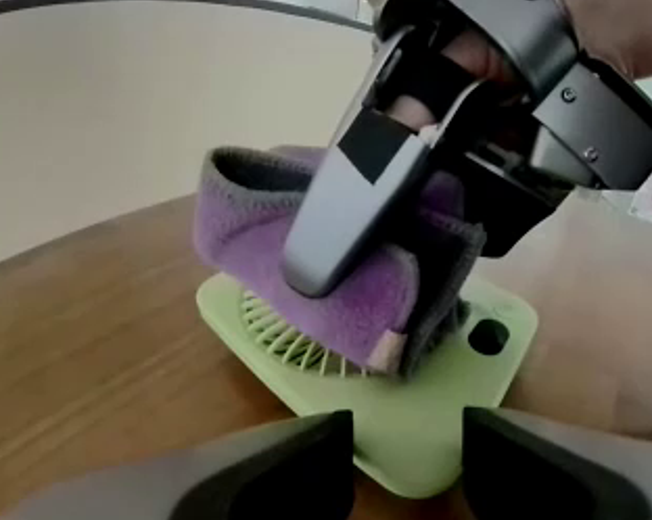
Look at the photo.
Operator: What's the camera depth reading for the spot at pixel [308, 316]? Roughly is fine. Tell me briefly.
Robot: Roughly 14 cm from the viewpoint.
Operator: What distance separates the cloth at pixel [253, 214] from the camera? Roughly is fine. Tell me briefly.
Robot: Estimated at 14 cm.
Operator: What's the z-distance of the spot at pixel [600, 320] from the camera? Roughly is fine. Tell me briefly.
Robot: Maybe 18 cm.
